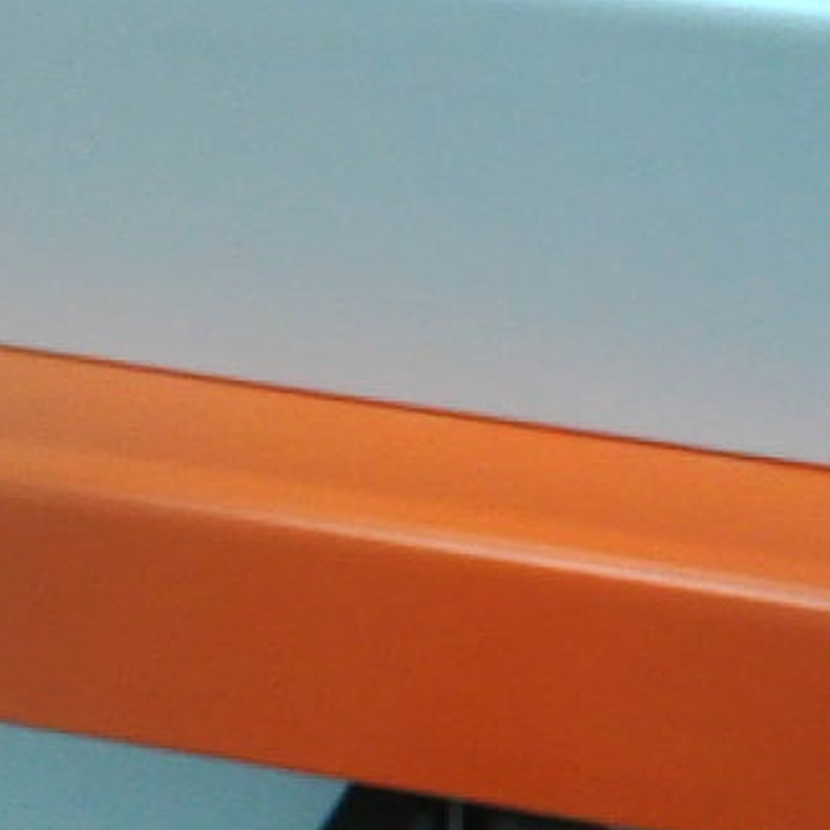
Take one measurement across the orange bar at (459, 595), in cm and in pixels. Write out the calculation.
Physical span ≈ 3.0 cm
Edge pixels: (427, 791), (488, 426)
Apparent span = √((488 - 427)² + (791 - 426)²) = 370 px
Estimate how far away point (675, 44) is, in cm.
8.7
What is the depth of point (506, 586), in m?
0.091
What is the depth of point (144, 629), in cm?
9.7
